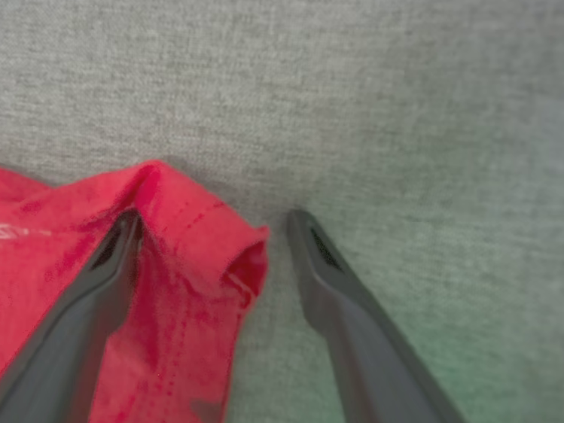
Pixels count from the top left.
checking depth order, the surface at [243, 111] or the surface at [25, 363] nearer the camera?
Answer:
surface at [25, 363]
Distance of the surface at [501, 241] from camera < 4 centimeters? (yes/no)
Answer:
No
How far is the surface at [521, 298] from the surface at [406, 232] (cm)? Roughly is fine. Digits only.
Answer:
3
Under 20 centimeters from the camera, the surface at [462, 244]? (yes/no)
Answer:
Yes
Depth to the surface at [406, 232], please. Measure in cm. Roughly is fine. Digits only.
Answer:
8
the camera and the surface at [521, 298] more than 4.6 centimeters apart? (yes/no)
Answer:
Yes
